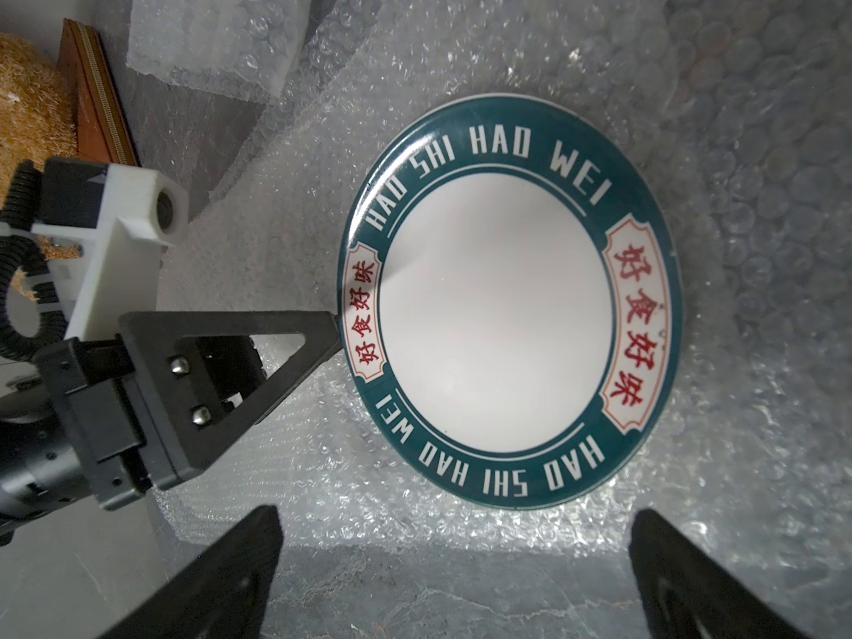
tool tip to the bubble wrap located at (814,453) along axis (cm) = 3
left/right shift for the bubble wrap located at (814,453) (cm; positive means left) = -12
